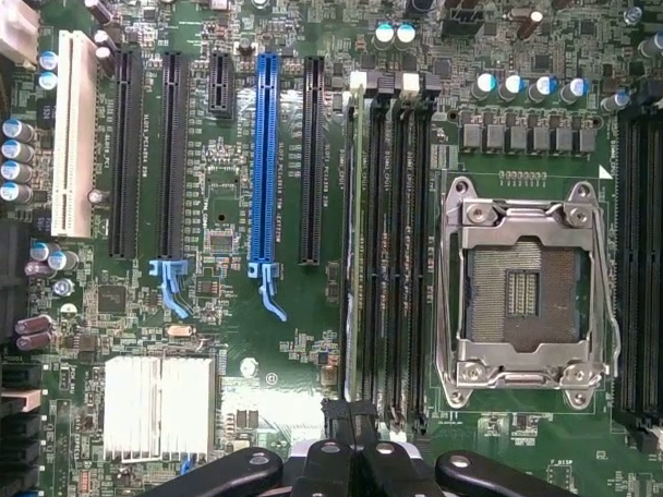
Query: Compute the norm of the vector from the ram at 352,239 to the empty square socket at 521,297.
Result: 8.1 cm
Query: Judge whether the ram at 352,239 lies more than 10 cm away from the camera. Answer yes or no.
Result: yes
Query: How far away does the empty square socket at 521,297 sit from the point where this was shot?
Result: 19.4 cm
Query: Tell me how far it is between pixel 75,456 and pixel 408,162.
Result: 19.9 cm
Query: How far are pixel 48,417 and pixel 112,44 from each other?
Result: 16.9 cm
